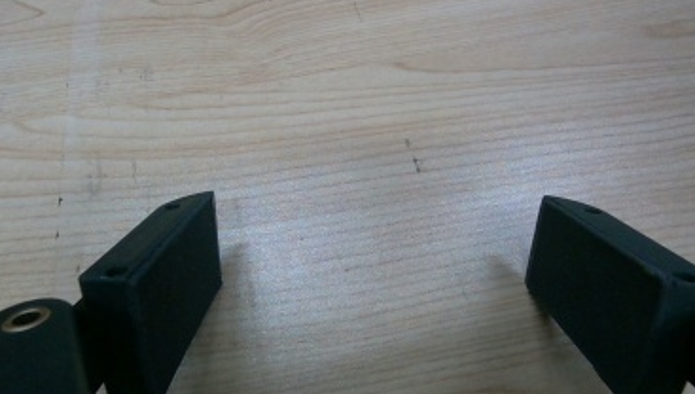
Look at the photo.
Q1. Is the distance from the camera to the spot at column 74, row 40 smaller than the distance from the camera to the spot at column 682, row 249? True or false?
A1. false

Q2. How much distance separates the camera from the spot at column 678, row 114 in cm?
A2. 13.1 cm

Q3. Estimate the distance between the camera and the spot at column 563, row 292. Report lengths in cm.
A3. 8.1 cm

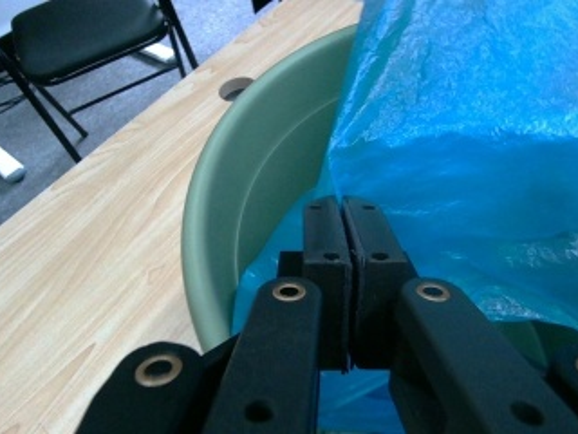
Q4. Is the distance from the camera to the spot at column 419, row 353 smaller than the distance from the camera to the spot at column 13, row 169? True or false?
A4. true

Q5. How much distance separates the camera from the spot at column 55, row 286 in cm?
A5. 36.8 cm

Q6. Estimate the distance between the camera and the spot at column 205, row 78. Report lengths in cm.
A6. 52.9 cm

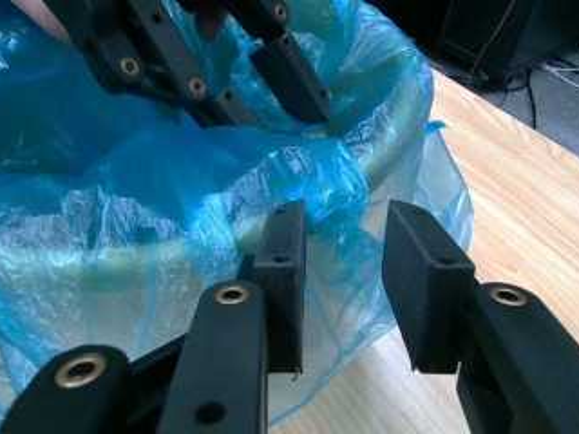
Q7. Is the distance from the camera to the spot at column 234, row 141 smaller than the distance from the camera to the spot at column 547, row 46? True or false?
A7. true

Q8. How much distance separates the camera from the spot at column 116, row 322 in cm?
A8. 11.1 cm

Q9. Estimate the distance between the camera and the spot at column 122, row 326. Report lengths in cm.
A9. 11.3 cm

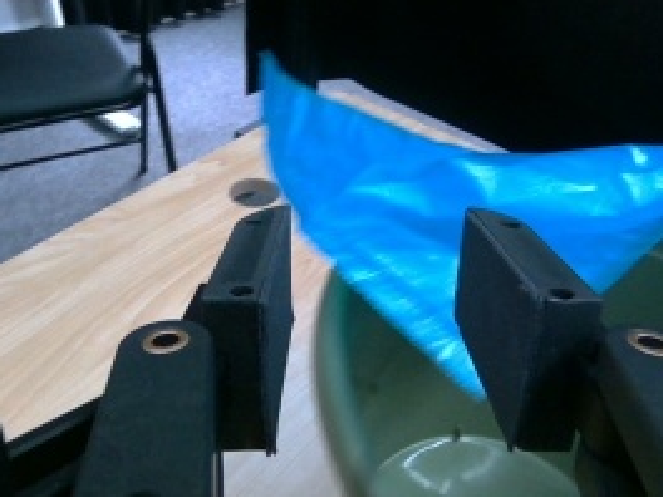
Q10. Is the distance from the camera to the spot at column 302, row 397 smaller than the distance from the camera to the spot at column 480, row 309? True or false?
A10. false

Q11. How much distance separates the camera from the spot at column 227, row 38 in cm?
A11. 238.1 cm

Q12. Estimate the distance between the camera and the spot at column 229, row 387. Report lengths in cm.
A12. 7.9 cm

